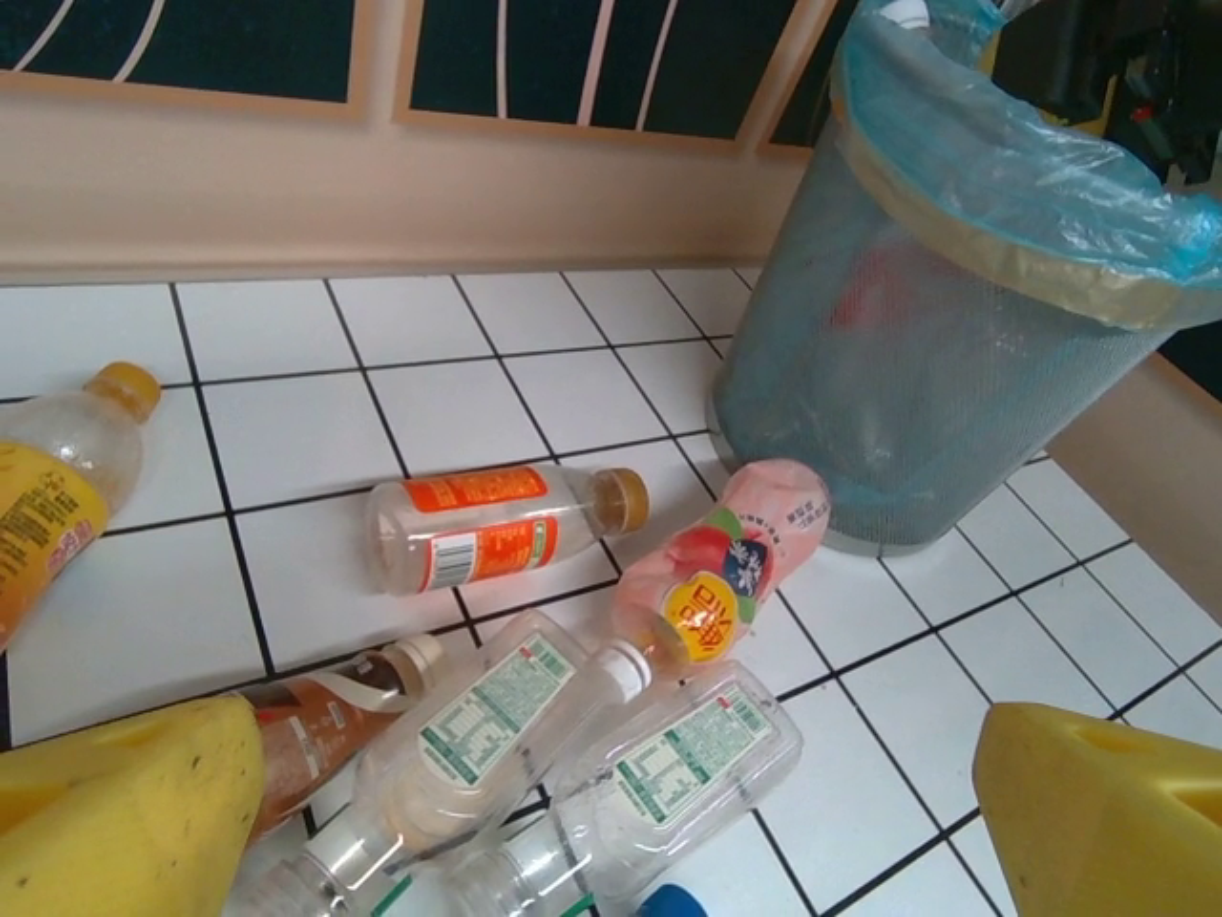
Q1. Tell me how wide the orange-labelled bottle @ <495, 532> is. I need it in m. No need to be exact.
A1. 0.06 metres

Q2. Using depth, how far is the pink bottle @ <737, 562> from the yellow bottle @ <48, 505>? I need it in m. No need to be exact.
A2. 0.32 metres

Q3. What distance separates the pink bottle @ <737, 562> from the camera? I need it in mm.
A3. 406 millimetres

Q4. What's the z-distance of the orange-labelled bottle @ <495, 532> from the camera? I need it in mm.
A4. 381 millimetres

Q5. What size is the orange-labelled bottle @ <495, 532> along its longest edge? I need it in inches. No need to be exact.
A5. 6 inches

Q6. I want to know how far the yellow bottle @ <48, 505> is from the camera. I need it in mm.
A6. 317 millimetres

